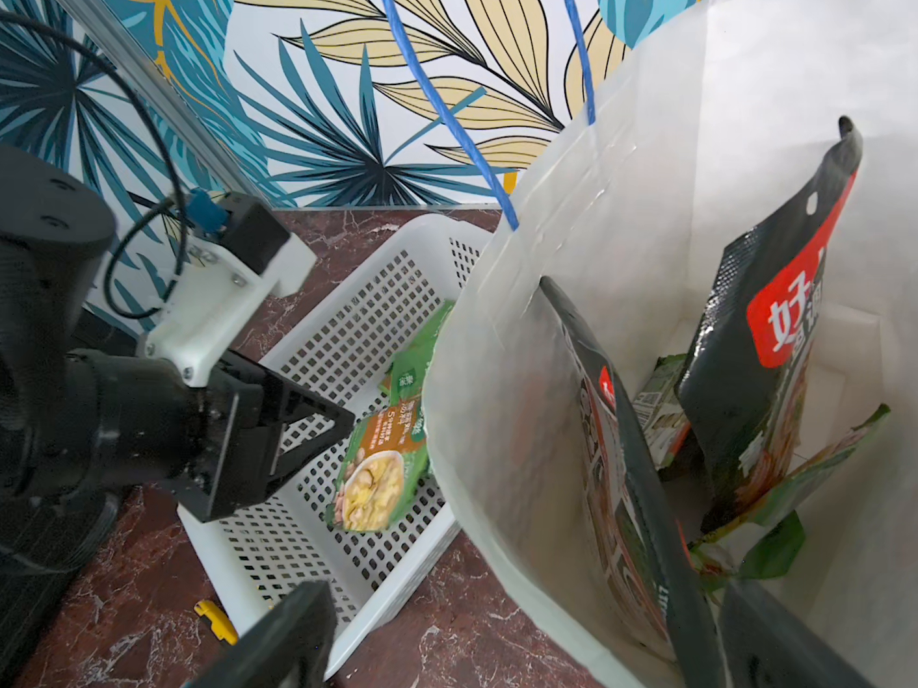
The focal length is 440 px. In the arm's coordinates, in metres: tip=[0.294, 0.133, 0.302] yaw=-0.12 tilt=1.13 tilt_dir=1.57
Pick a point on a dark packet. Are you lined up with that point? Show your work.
Dark packet: at (744, 377)
Going straight down, the gripper lands at: (548, 622)
Gap right in the image ~ 0.085 m
Gap up in the image ~ 0.099 m
Image right, in the arm's axes = (cos(yaw), sin(yaw)) = (cos(-0.12), sin(-0.12)) = (0.993, -0.120)
Image up, in the arm's axes = (-sin(yaw), cos(yaw)) = (0.120, 0.993)
Move = gap right * image right + gap up * image up = 0.085 * (0.993, -0.120) + 0.099 * (0.120, 0.993) = (0.096, 0.088) m
Goal = tip + move = (0.294, 0.133) + (0.096, 0.088) = (0.390, 0.221) m
Length of the move = sqrt(0.096**2 + 0.088**2) = 0.130 m
Lined up (within 0.02 m)? 0.130 >= 0.02, so no
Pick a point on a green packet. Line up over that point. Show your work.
Green packet: at (384, 458)
Going straight down, the gripper lands at: (548, 622)
Gap right in the image ~ -0.195 m
Gap up in the image ~ 0.159 m
Image right, in the arm's axes = (cos(yaw), sin(yaw)) = (cos(-0.12), sin(-0.12)) = (0.993, -0.120)
Image up, in the arm's axes = (-sin(yaw), cos(yaw)) = (0.120, 0.993)
Move = gap right * image right + gap up * image up = -0.195 * (0.993, -0.120) + 0.159 * (0.120, 0.993) = (-0.175, 0.181) m
Goal = tip + move = (0.294, 0.133) + (-0.175, 0.181) = (0.119, 0.314) m
Length of the move = sqrt((-0.175)**2 + 0.181**2) = 0.252 m
Already lined up (within 0.02 m)? 0.252 >= 0.02, so no
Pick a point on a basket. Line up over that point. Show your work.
Basket: at (271, 547)
Going straight down, the gripper lands at: (548, 622)
Gap right in the image ~ -0.279 m
Gap up in the image ~ 0.084 m
Image right, in the arm's axes = (cos(yaw), sin(yaw)) = (cos(-0.12), sin(-0.12)) = (0.993, -0.120)
Image up, in the arm's axes = (-sin(yaw), cos(yaw)) = (0.120, 0.993)
Move = gap right * image right + gap up * image up = -0.279 * (0.993, -0.120) + 0.084 * (0.120, 0.993) = (-0.267, 0.117) m
Goal = tip + move = (0.294, 0.133) + (-0.267, 0.117) = (0.027, 0.250) m
Length of the move = sqrt((-0.267)**2 + 0.117**2) = 0.292 m
Already lined up (within 0.02 m)? 0.292 >= 0.02, so no
